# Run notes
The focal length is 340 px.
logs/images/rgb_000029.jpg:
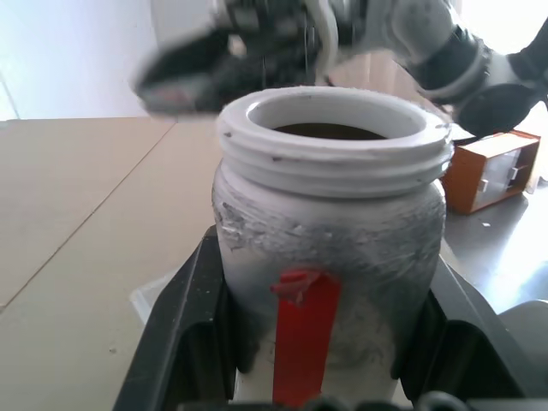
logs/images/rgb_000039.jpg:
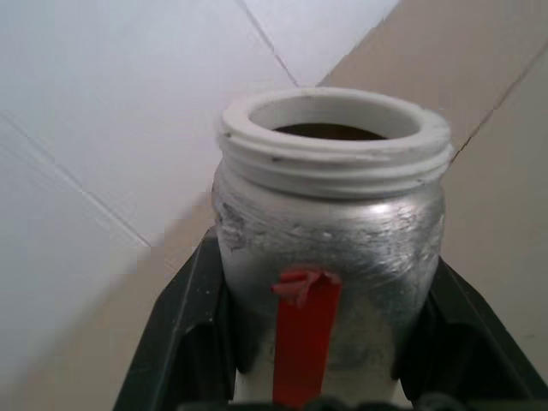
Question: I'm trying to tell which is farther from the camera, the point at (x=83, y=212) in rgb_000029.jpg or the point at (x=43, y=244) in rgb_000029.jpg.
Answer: The point at (x=83, y=212) in rgb_000029.jpg is the more distant one.

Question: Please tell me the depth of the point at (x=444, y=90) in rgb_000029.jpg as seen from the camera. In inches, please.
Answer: It's 11.2 inches away.

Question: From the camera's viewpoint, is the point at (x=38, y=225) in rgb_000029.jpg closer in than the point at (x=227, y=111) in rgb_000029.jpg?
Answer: nope

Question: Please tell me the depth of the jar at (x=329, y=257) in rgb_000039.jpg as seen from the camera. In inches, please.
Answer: The depth is 2.2 inches.

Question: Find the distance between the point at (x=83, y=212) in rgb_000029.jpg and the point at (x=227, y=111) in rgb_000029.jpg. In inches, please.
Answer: About 15.5 inches.

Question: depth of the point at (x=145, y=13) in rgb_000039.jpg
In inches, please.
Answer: That's 20.0 inches.

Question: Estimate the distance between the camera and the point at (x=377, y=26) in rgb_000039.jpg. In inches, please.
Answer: About 29.3 inches.

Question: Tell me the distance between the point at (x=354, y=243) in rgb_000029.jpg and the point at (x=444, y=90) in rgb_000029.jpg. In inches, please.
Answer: Straight line: 11.2 inches.

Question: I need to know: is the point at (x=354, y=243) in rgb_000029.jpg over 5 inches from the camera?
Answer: nope

